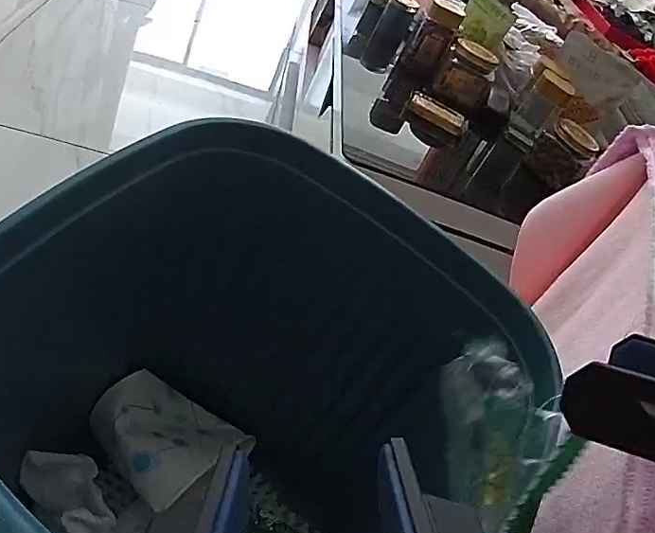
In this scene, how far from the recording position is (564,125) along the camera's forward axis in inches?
36.92

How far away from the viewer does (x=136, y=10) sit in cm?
167.7

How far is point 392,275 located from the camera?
0.833 feet

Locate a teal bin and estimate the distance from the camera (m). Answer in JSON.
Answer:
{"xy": [6, 306], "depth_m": 0.169}

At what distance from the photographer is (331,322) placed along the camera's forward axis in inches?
10.86

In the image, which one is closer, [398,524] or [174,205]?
[398,524]

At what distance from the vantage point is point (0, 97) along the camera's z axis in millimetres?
1180

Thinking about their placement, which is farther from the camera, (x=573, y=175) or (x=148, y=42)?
(x=148, y=42)

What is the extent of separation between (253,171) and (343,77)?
731 mm

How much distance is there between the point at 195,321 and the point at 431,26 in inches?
33.63

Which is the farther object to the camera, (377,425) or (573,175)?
(573,175)

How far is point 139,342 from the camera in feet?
0.951

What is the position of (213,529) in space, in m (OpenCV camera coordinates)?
(-0.019, 0.043, 0.088)

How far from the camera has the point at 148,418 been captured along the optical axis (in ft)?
0.982

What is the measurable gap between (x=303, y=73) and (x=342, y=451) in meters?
1.396

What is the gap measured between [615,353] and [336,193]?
5.34 inches

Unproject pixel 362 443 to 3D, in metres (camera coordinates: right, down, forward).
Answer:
(0.019, 0.094, 0.299)

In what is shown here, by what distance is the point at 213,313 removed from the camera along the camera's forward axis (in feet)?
0.960
